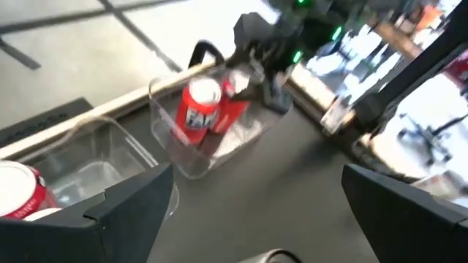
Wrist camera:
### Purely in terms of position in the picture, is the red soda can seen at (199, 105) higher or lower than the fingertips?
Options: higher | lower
higher

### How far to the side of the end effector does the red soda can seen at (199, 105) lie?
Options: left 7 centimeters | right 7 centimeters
left 7 centimeters

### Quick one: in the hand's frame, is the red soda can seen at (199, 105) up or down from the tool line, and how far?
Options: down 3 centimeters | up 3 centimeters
down 3 centimeters

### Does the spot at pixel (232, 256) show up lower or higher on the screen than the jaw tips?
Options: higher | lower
lower

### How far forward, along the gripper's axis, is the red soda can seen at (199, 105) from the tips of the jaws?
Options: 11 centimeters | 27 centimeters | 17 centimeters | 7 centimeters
27 centimeters

